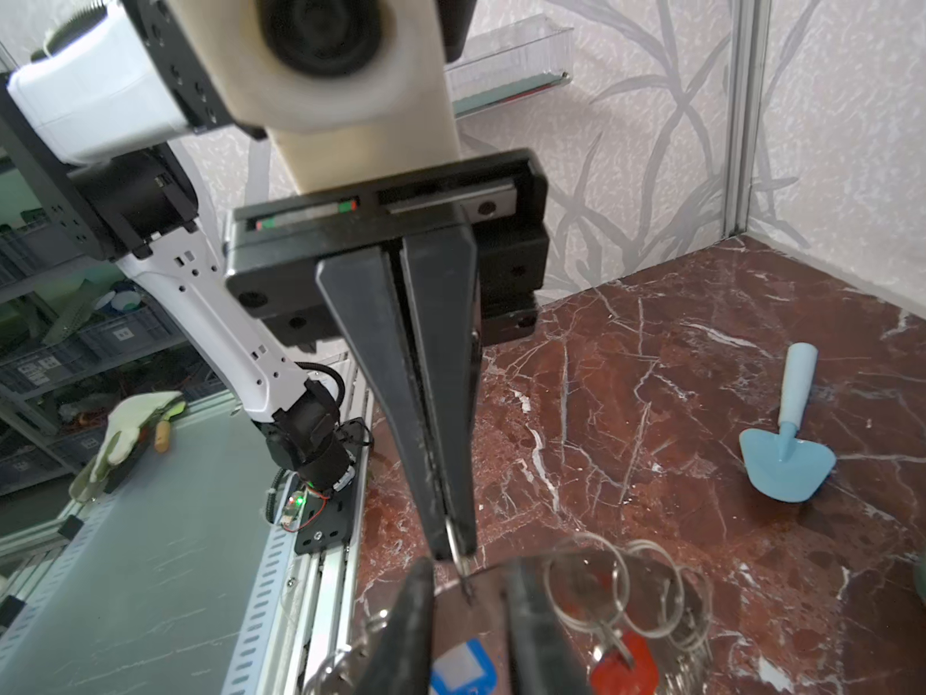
<question>The light blue trowel located at (790, 458) right of the gripper?</question>
<answer>Yep</answer>
<question>how far ahead along the gripper direction is the light blue trowel located at (790, 458)</question>
<answer>23.2 cm</answer>
